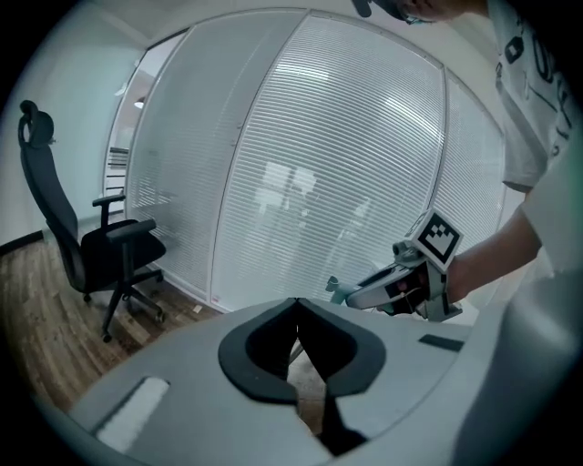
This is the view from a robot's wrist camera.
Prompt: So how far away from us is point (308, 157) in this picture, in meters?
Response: 0.615 meters.

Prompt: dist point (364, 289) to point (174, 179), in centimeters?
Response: Approximately 109.0 centimeters.

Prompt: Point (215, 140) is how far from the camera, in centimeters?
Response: I'd estimate 61.5 centimeters.

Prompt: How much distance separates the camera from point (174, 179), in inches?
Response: That's 27.2 inches.

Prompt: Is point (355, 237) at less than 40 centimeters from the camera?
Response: no

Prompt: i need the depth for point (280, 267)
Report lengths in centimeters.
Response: 77.0 centimeters, roughly.

